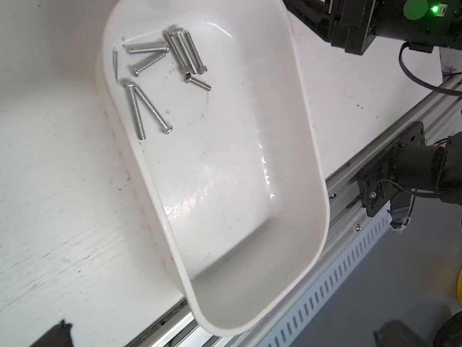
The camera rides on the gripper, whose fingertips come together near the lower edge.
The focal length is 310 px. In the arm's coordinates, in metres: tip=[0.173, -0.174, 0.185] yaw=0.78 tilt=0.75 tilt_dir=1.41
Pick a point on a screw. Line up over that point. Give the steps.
Screw: pixel (152, 109)
Where the gripper would land: (91, 222)
Error right in the image ~ 0.047 m
Error up in the image ~ 0.080 m
Image right, in the arm's axes = (cos(yaw), sin(yaw)) = (cos(0.78), sin(0.78)) = (0.711, 0.703)
Image up, in the arm's axes = (-sin(yaw), cos(yaw)) = (-0.703, 0.711)
Move = error right * image right + error up * image up = 0.047 * (0.711, 0.703) + 0.080 * (-0.703, 0.711) = (-0.023, 0.090) m
Goal = tip + move = (0.173, -0.174) + (-0.023, 0.090) = (0.150, -0.084) m
Distance to move = sqrt((-0.023)**2 + 0.090**2) = 0.093 m
Lined up before the move (within 0.02 m)? 0.093 >= 0.02, so no
